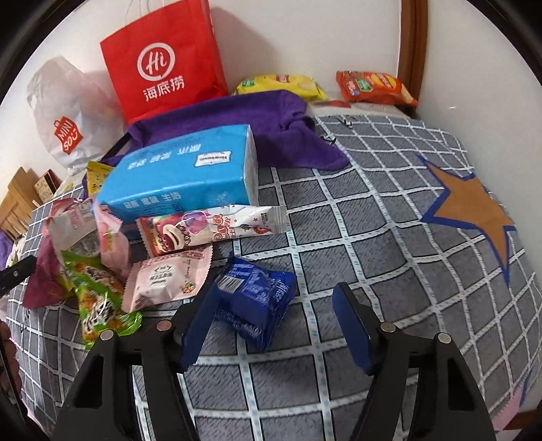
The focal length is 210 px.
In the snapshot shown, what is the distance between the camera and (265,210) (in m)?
0.136

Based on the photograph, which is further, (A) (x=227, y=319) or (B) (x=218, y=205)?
(B) (x=218, y=205)

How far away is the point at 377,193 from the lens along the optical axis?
0.571ft

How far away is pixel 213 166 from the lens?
138mm

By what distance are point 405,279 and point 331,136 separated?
0.651 feet

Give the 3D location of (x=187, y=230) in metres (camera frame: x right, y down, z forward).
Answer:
(-0.064, -0.001, 0.144)

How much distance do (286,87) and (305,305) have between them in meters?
0.391

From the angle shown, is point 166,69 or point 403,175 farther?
point 166,69

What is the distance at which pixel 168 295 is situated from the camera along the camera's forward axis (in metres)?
0.124

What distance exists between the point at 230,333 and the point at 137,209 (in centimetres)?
12.1

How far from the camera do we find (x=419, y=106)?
1.272ft

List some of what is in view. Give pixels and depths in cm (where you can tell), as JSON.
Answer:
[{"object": "purple towel", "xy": [237, 119], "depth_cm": 31.5}, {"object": "blue tissue box", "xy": [183, 176], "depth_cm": 13.6}, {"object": "pink cake packet", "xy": [163, 282], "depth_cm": 12.5}, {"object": "long strawberry packet", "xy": [210, 227], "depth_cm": 14.6}, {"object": "green packet", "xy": [98, 299]}, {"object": "blue cookie packet", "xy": [254, 299], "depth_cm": 11.3}]

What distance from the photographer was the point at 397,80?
1.137ft

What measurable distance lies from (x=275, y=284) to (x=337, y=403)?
0.278 feet

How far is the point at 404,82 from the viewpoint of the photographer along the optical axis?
37.6cm

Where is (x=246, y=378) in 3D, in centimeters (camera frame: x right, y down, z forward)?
(-1.6, 8.5, 9.8)

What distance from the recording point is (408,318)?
0.106 m
